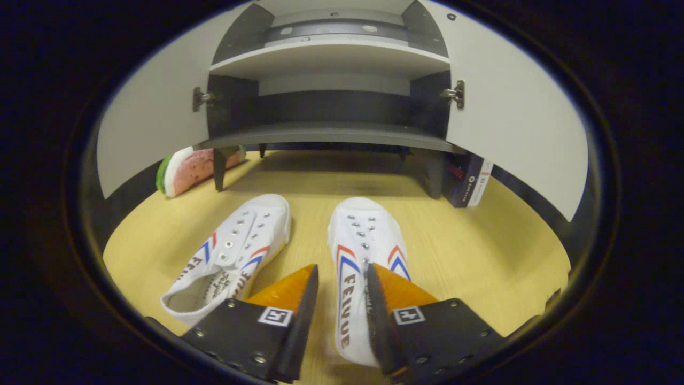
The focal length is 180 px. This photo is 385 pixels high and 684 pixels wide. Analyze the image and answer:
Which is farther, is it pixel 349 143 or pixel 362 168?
pixel 349 143

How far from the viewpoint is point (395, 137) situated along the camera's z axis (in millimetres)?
233

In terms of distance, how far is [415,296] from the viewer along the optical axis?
0.082 metres

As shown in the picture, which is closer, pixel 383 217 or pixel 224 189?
pixel 383 217

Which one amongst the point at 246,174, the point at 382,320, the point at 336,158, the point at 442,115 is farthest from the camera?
the point at 336,158

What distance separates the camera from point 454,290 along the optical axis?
0.448 feet

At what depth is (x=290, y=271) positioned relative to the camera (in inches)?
6.53

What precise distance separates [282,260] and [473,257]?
0.850 ft

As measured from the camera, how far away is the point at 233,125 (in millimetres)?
317

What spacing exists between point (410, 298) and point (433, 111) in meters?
0.410

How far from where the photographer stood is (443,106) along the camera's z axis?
0.832 ft

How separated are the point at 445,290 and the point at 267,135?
13.26 inches

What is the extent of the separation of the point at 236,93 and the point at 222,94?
7.0 cm

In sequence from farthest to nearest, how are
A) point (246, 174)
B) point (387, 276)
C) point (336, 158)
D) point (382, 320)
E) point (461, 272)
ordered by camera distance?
1. point (336, 158)
2. point (246, 174)
3. point (461, 272)
4. point (387, 276)
5. point (382, 320)

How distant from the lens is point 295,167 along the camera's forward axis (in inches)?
16.80

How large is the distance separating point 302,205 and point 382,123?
1.138 feet

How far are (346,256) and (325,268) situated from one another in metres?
0.046

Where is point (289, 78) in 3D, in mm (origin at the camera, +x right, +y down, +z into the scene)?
(-161, -402, 379)

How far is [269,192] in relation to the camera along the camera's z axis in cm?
31.5

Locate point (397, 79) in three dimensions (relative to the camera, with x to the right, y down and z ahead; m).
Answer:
(0.173, -0.416, 0.397)

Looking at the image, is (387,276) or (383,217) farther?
(383,217)

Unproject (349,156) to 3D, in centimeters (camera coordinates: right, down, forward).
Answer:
(2.0, -13.9, 51.4)

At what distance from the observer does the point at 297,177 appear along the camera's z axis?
0.376m
